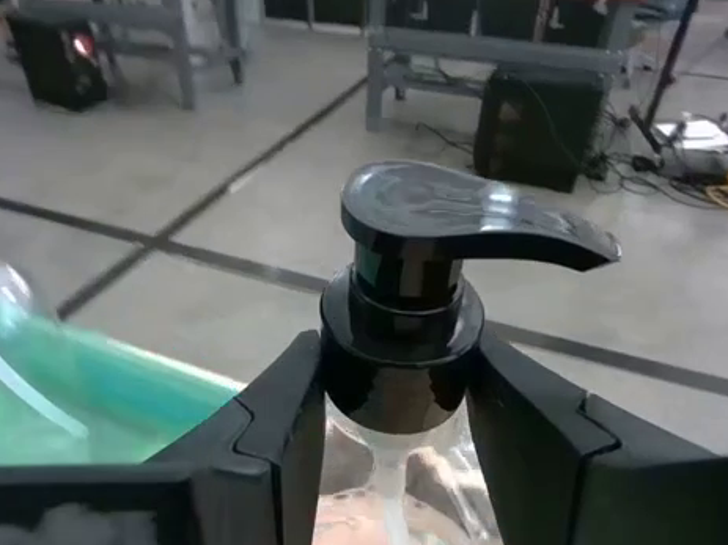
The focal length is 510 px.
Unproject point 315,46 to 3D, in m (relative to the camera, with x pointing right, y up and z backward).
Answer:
(-0.415, 1.928, -4.326)

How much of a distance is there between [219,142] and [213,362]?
1.588 metres

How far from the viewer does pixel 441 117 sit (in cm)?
306.2

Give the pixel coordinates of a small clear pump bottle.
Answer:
[400, 332]

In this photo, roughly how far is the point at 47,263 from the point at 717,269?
244.1 centimetres

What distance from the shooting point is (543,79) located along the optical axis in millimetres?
2115

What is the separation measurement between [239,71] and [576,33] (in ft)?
6.989

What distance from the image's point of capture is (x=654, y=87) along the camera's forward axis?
2.704 m

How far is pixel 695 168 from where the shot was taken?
2.437 metres

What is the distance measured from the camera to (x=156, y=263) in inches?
72.21

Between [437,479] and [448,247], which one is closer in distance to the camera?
[448,247]

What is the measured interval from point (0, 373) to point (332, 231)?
5.967ft

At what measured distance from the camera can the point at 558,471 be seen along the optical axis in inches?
2.59

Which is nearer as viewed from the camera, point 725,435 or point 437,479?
point 437,479

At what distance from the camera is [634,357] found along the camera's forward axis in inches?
59.27

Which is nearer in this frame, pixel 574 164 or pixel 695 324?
pixel 695 324

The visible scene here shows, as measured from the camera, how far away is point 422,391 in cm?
8.9

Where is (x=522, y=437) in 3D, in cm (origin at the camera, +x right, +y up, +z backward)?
(2.4, -2.4, -7.6)
